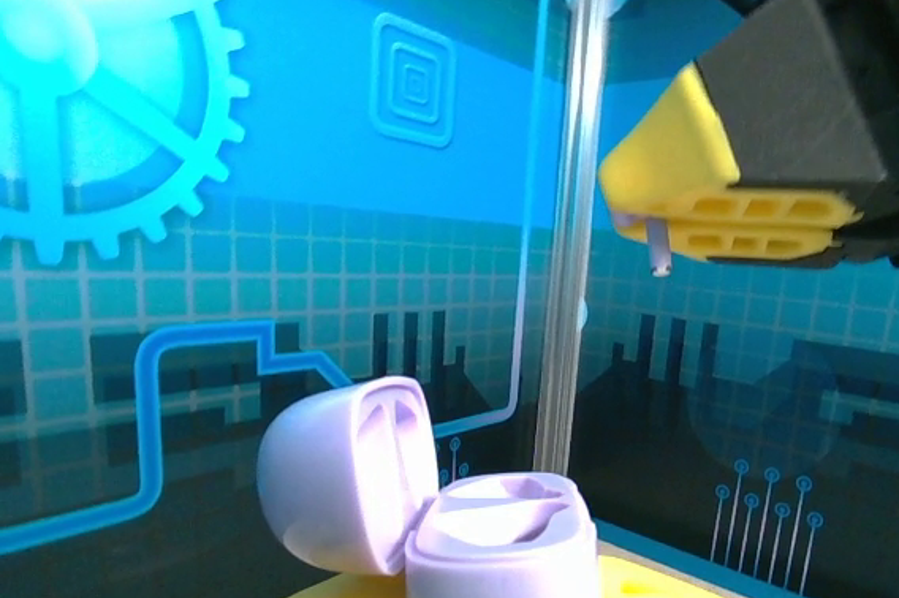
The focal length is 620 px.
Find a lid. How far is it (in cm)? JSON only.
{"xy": [345, 461], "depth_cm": 6.6}
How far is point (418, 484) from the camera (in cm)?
8.1
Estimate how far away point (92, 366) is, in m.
0.45
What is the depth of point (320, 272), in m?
0.59
